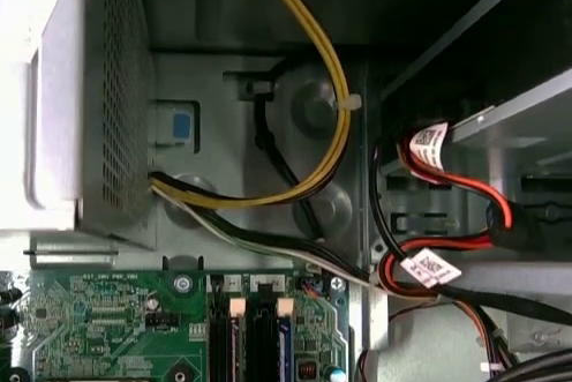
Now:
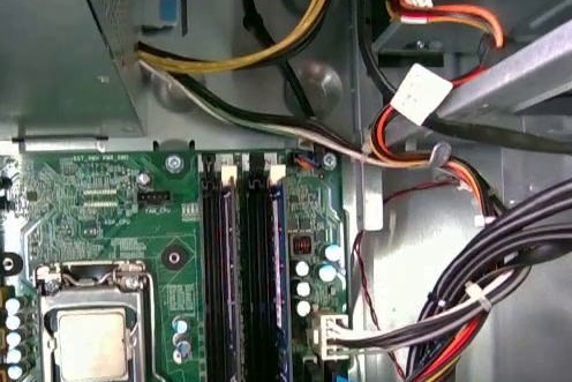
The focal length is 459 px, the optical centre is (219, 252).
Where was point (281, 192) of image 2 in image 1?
[289, 325]
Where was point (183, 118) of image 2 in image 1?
[193, 234]
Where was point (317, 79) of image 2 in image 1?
[326, 195]
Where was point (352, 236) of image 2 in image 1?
[356, 354]
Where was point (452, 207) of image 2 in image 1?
[457, 324]
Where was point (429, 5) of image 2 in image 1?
[439, 167]
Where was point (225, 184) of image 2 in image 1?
[233, 315]
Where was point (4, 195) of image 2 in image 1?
[13, 309]
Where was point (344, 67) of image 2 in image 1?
[353, 186]
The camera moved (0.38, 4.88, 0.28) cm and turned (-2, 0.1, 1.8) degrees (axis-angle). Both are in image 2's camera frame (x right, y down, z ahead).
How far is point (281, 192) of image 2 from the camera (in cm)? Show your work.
In image 1: (289, 325)
Lens distortion: small
Without the rotation = (289, 325) rotated by (2, -0.1, -1.8) degrees = (290, 306)
Disparity in y = 306 − 192 = 114 px
Pixels from centre = 306 − 252 = 54 px
Depth = (focal length × move down − pixels from centre × move ahead) / disparity = (459 × 4.88 − 54 × 0.28) / 114 = (2239.92 − 15.12) / 114 = 2224.8 / 114 = 19.5 cm
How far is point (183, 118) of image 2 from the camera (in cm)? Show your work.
In image 1: (193, 234)
Lens distortion: small
Without the rotation = (193, 234) rotated by (2, -0.1, -1.8) degrees = (191, 219)
Disparity in y = 219 − 118 = 101 px
Pixels from centre = 219 − 252 = -33 px
Depth = (focal length × move down − pixels from centre × move ahead) / disparity = (459 × 4.88 − (-33) × 0.28) / 101 = (2239.92 − (-9.24)) / 101 = 2249.16 / 101 = 22.3 cm
